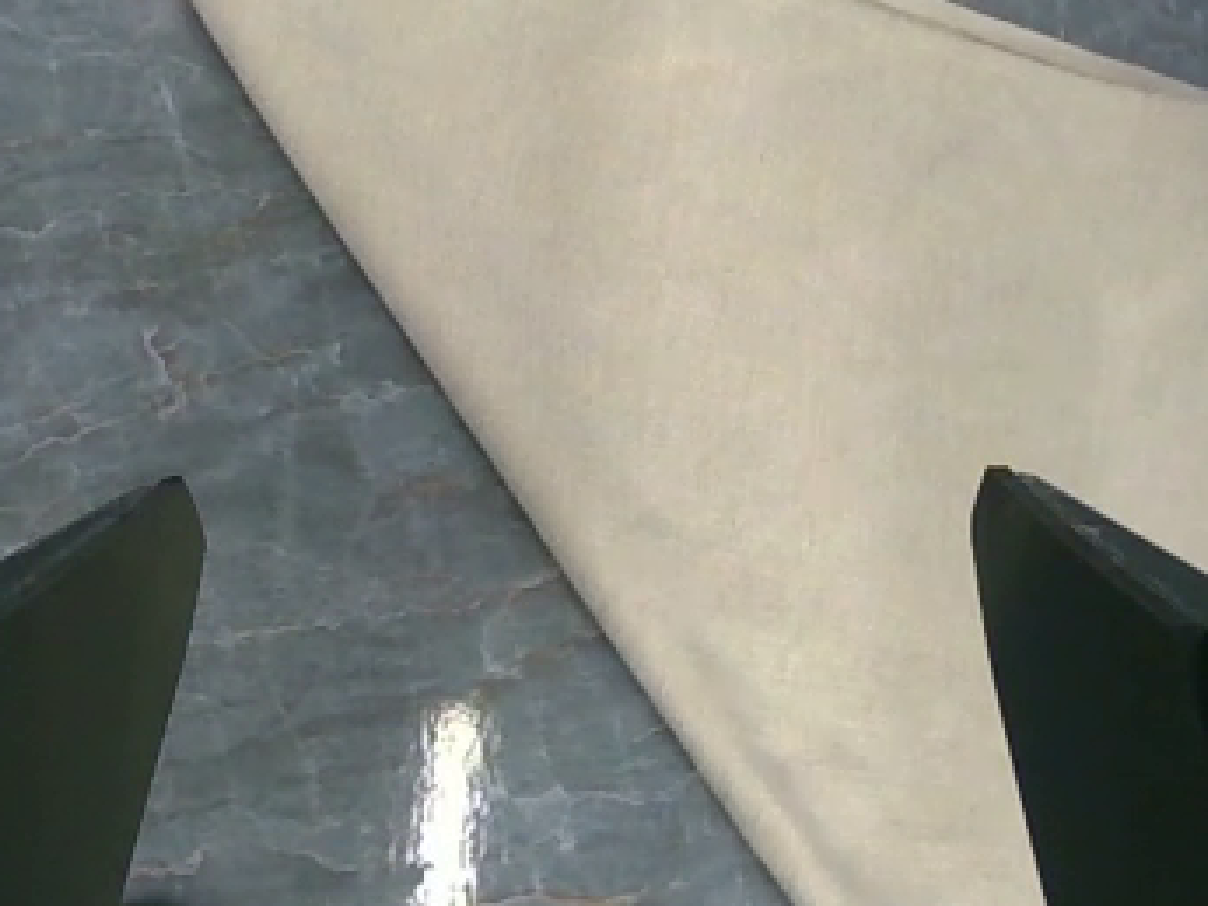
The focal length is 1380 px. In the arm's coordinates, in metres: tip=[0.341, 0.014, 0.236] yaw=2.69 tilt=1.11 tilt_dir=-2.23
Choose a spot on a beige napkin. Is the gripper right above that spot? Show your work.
Beige napkin: at (761, 246)
Where the gripper would land: (248, 565)
Gap right in the picture ~ 0.152 m
Gap up in the picture ~ 0.099 m
Picture right, in the arm's axes = (cos(yaw), sin(yaw)) = (cos(2.69), sin(2.69)) = (-0.900, 0.436)
Picture up, in the arm's axes = (-sin(yaw), cos(yaw)) = (-0.436, -0.900)
Move = gap right * picture right + gap up * picture up = 0.152 * (-0.900, 0.436) + 0.099 * (-0.436, -0.900) = (-0.180, -0.023) m
New position = tip + move = (0.341, 0.014) + (-0.180, -0.023) = (0.161, -0.009) m
Length of the move = sqrt((-0.180)**2 + (-0.023)**2) = 0.181 m
Lined up (within 0.02 m)? 0.181 >= 0.02, so no
